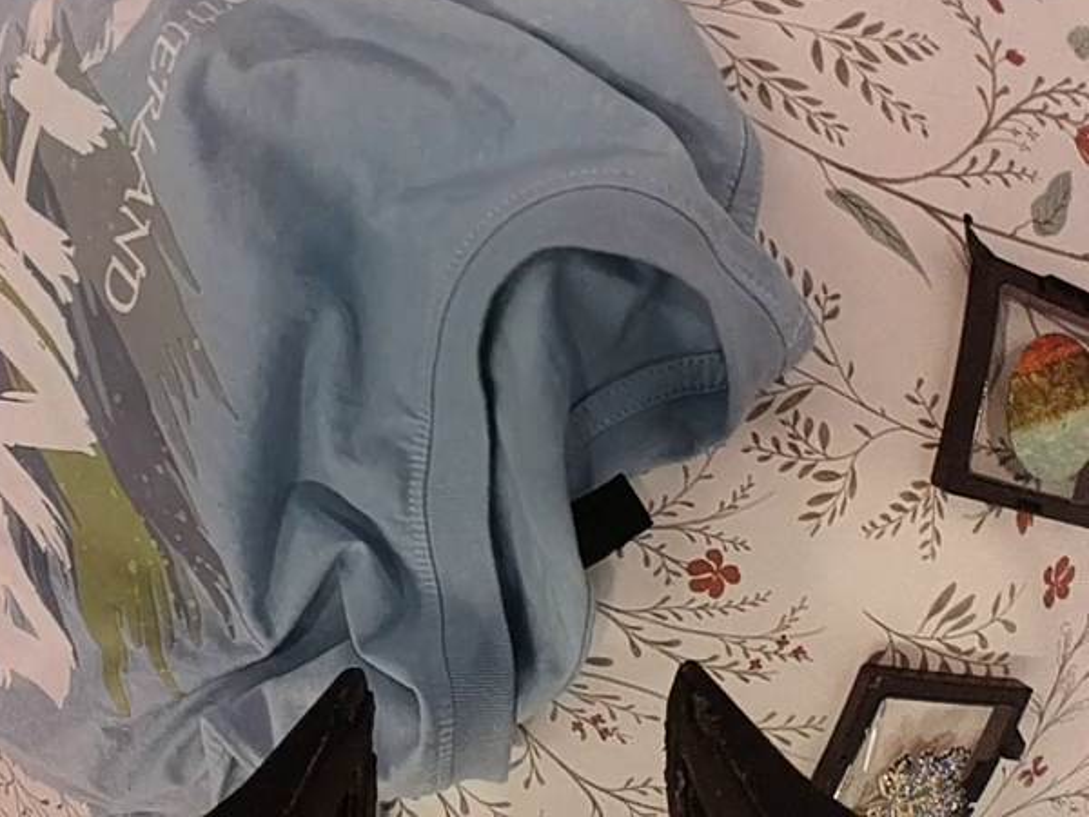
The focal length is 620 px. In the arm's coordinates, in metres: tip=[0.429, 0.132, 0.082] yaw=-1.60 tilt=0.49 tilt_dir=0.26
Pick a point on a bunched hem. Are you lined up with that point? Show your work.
Bunched hem: pixel (472, 543)
Going straight down, the gripper lands at: (549, 599)
Error right in the image ≈ -0.020 m
Error up in the image ≈ 0.011 m
Image right, in the arm's axes = (cos(yaw), sin(yaw)) = (cos(-1.60), sin(-1.60)) = (-0.029, -1.000)
Image up, in the arm's axes = (-sin(yaw), cos(yaw)) = (1.000, -0.029)
Move = error right × image right + error up × image up = -0.020 × (-0.029, -1.000) + 0.011 × (1.000, -0.029) = (0.012, 0.020) m
Target = tip + move = (0.429, 0.132) + (0.012, 0.020) = (0.441, 0.152) m
Distance to move = √(0.012² + 0.020²) = 0.023 m
Lined up (within 0.02 m)? 0.023 ≥ 0.02, so no
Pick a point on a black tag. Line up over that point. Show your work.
Black tag: pixel (608, 520)
Going straight down, the gripper lands at: (549, 599)
Error right in the image ≈ 0.015 m
Error up in the image ≈ 0.015 m
Image right, in the arm's axes = (cos(yaw), sin(yaw)) = (cos(-1.60), sin(-1.60)) = (-0.029, -1.000)
Image up, in the arm's axes = (-sin(yaw), cos(yaw)) = (1.000, -0.029)
Move = error right × image right + error up × image up = 0.015 × (-0.029, -1.000) + 0.015 × (1.000, -0.029) = (0.015, -0.015) m
Target = tip + move = (0.429, 0.132) + (0.015, -0.015) = (0.444, 0.117) m
Distance to move = √(0.015² + (-0.015)²) = 0.021 m
Lined up before moving (within 0.02 m)? 0.021 ≥ 0.02, so no
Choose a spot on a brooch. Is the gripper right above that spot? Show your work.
Brooch: pixel (1049, 409)
Going straight down, the gripper lands at: (549, 599)
Error right in the image ≈ 0.146 m
Error up in the image ≈ 0.040 m
Image right, in the arm's axes = (cos(yaw), sin(yaw)) = (cos(-1.60), sin(-1.60)) = (-0.029, -1.000)
Image up, in the arm's axes = (-sin(yaw), cos(yaw)) = (1.000, -0.029)
Move = error right × image right + error up × image up = 0.146 × (-0.029, -1.000) + 0.040 × (1.000, -0.029) = (0.036, -0.147) m
Target = tip + move = (0.429, 0.132) + (0.036, -0.147) = (0.465, -0.015) m
Distance to move = √(0.036² + (-0.147)²) = 0.151 m
Lined up (within 0.02 m)? 0.151 ≥ 0.02, so no
